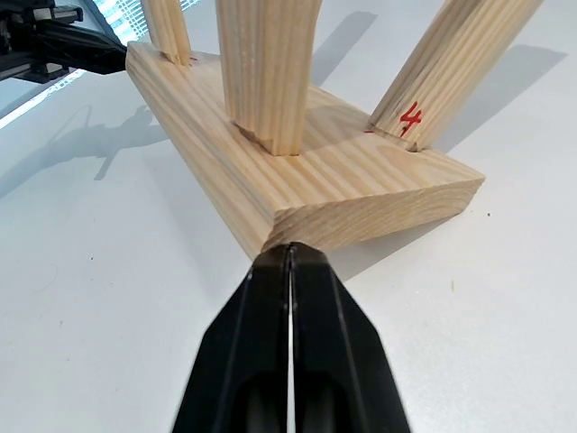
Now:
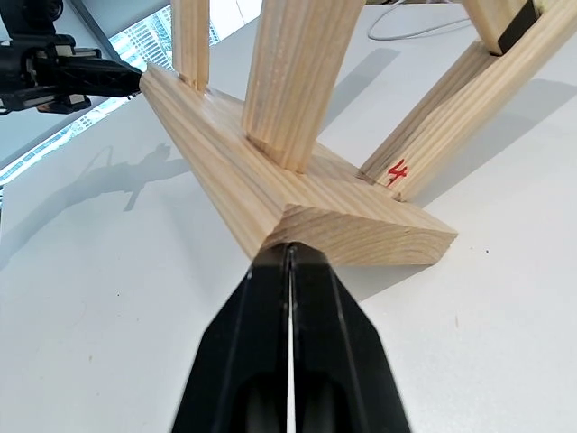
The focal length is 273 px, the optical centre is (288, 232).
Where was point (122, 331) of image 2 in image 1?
[95, 299]
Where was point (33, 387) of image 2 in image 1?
[1, 355]
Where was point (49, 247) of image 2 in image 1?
[20, 211]
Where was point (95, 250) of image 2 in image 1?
[68, 214]
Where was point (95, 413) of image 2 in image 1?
[64, 383]
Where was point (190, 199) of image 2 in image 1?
[173, 164]
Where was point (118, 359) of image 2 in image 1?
[90, 328]
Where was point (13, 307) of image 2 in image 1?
out of view
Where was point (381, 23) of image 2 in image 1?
out of view
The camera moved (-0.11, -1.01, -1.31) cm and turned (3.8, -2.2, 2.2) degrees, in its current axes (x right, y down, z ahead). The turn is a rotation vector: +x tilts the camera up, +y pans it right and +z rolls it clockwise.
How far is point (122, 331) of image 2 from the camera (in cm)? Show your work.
Same point in image 1: (95, 299)
Lens distortion: small
Without the rotation = (95, 299) rotated by (-3.8, 2.2, -2.2) degrees = (110, 324)
Disparity in x = 110 - 122 = -12 px
Pixels from centre = 110 - 288 = -178 px
Depth = (focal length * move right - pixels from centre * move ahead) / disparity = (273 * (-0.11) - (-178) * (-1.31)) / (-12) = (-30.03 - 233.18) / (-12) = -263.21 / (-12) = 21.9 cm
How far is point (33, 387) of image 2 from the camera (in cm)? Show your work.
Same point in image 1: (1, 355)
Lens distortion: too large to triangulate
Estimated depth ≈ 21.8 cm
